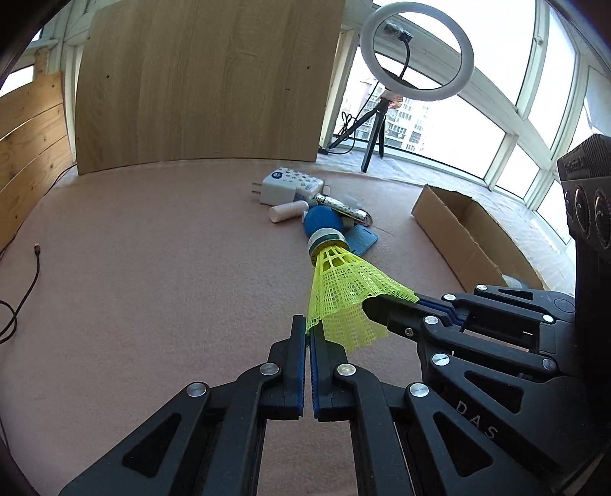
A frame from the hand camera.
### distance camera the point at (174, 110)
32.5cm

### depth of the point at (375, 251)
29.9cm

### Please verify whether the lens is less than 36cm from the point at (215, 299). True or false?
True

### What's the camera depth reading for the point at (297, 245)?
27.7cm

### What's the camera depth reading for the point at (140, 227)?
24.3cm

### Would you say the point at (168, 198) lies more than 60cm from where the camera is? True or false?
False

